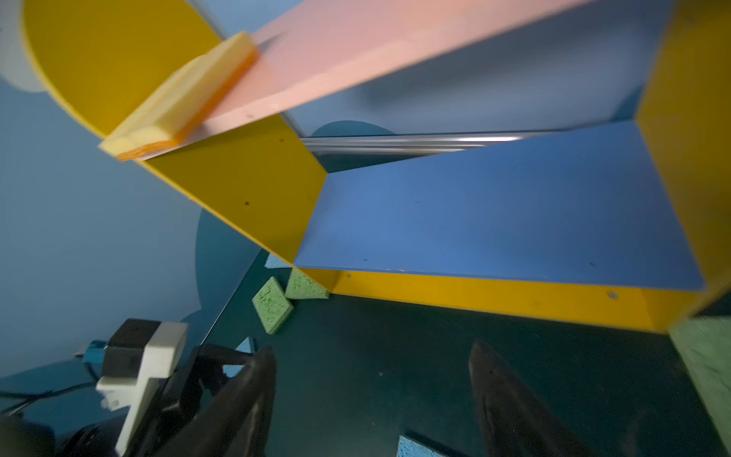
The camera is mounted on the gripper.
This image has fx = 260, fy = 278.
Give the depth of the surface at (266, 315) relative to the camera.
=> ~59.2 cm
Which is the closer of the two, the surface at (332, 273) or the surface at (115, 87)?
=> the surface at (115, 87)
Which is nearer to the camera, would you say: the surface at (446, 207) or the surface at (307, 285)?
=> the surface at (446, 207)
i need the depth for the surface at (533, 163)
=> ~34.8 cm
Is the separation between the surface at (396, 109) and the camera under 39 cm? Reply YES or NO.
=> NO
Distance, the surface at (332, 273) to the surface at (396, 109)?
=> ~37.0 cm
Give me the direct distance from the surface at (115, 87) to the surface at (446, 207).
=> ~40.8 cm
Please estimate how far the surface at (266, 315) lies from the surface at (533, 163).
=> ~59.2 cm
